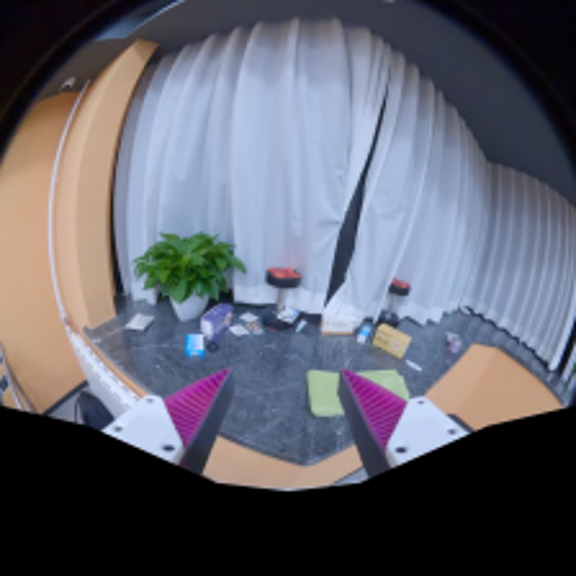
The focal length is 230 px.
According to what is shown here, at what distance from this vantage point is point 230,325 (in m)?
1.023

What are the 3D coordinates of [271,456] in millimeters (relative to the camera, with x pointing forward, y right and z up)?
(465, -45, -445)

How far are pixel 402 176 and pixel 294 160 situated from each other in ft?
1.585

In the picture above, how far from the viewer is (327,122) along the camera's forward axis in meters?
0.706

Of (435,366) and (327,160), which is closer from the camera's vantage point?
(327,160)

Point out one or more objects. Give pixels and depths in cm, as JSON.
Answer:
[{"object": "potted plant", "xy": [189, 263], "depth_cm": 77.4}, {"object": "yellow box", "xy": [392, 338], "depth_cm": 95.4}]

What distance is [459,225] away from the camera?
3.445 feet

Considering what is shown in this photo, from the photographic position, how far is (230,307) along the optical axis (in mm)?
1001

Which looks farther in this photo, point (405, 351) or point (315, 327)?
point (315, 327)

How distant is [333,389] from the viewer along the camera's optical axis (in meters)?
0.702

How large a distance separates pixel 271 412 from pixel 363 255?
2.541 ft

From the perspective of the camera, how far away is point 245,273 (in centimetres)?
103.9

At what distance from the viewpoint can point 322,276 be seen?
105.4 cm

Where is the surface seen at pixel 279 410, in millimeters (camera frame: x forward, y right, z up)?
(619, -29, -378)

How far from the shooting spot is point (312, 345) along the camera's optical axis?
38.27 inches

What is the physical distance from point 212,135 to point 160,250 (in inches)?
21.39

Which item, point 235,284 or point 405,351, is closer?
point 405,351

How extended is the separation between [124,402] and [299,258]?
0.977m
